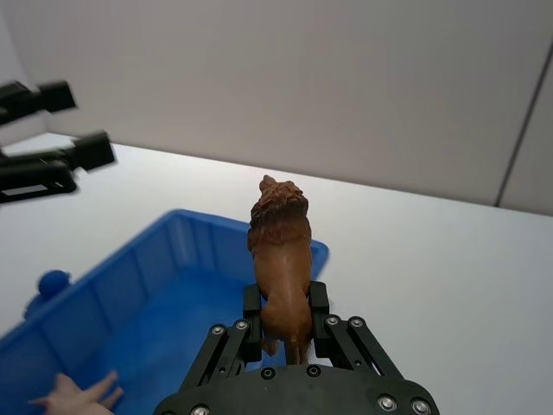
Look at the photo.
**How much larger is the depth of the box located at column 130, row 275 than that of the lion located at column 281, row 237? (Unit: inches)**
Along the optical axis, the box located at column 130, row 275 is offset behind the lion located at column 281, row 237 by 6.3 inches.

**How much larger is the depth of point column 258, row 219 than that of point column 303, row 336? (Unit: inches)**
Along the optical axis, point column 258, row 219 is offset behind point column 303, row 336 by 0.9 inches.

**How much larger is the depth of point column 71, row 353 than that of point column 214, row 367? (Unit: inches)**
Along the optical axis, point column 71, row 353 is offset behind point column 214, row 367 by 5.8 inches.

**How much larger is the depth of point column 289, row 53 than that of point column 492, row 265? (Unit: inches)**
Along the optical axis, point column 289, row 53 is offset behind point column 492, row 265 by 4.7 inches.

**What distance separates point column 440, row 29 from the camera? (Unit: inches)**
The picture puts point column 440, row 29 at a depth of 16.1 inches.

